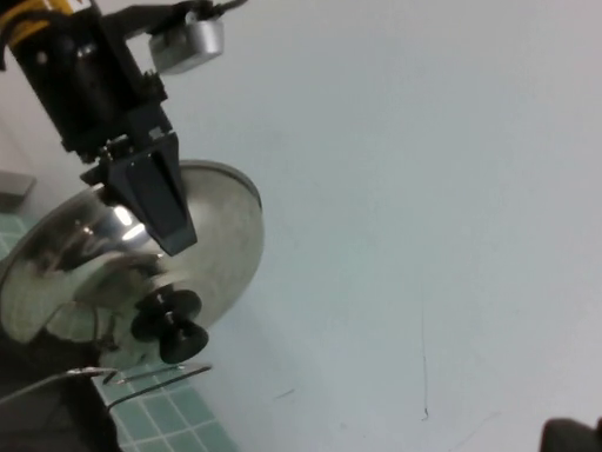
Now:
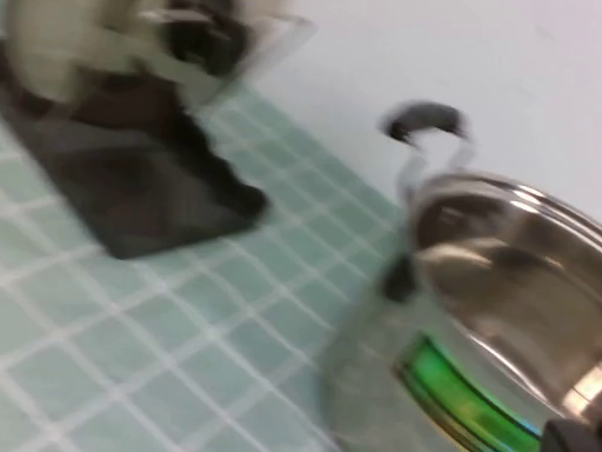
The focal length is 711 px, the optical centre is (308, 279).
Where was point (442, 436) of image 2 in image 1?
out of view
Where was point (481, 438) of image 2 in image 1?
out of view
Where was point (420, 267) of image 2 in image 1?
out of view
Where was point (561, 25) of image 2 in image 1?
[450, 420]
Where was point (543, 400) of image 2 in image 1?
out of view
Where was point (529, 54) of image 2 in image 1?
[422, 435]
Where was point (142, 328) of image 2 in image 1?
out of view
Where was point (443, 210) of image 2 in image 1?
out of view
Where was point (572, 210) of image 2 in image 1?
out of view
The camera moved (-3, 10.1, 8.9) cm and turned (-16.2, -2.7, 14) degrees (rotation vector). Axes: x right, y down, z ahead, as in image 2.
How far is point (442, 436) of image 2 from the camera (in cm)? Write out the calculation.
Match in image 1: out of view, so can't triangulate
Estimated depth ≈ 36.3 cm
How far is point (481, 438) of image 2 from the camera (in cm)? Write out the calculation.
Match in image 1: out of view, so can't triangulate
Estimated depth ≈ 35.1 cm
